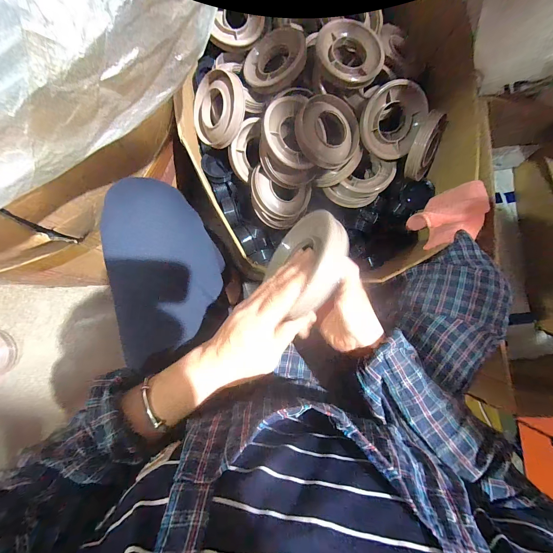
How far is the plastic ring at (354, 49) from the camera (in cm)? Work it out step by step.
Edge pixels: (350, 19), (350, 89)
Physical size: about 12.9 cm
Size in the image = 89 - 19 = 70 px
Focal length: about 270 px
Distance from the camera = focal length * physical size / size in the image = 270 * 12.9 / 70 = 49.8 cm
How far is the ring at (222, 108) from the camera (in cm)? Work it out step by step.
Edge pixels: (218, 68), (218, 148)
Physical size: about 14.9 cm
Size in the image = 148 - 68 = 80 px
Distance from the camera = focal length * physical size / size in the image = 270 * 14.9 / 80 = 50.3 cm
